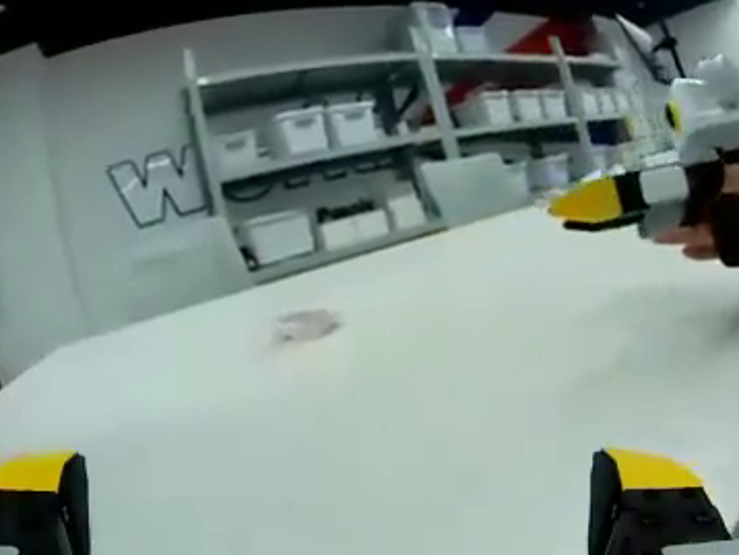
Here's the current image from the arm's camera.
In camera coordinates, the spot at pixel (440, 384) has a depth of 303 mm.
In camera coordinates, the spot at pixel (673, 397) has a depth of 187 mm.
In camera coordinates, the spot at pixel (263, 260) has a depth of 2590 mm.
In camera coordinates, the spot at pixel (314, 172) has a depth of 3114 mm.
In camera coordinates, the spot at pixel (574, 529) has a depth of 131 mm.
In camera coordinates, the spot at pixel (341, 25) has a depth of 3246 mm.
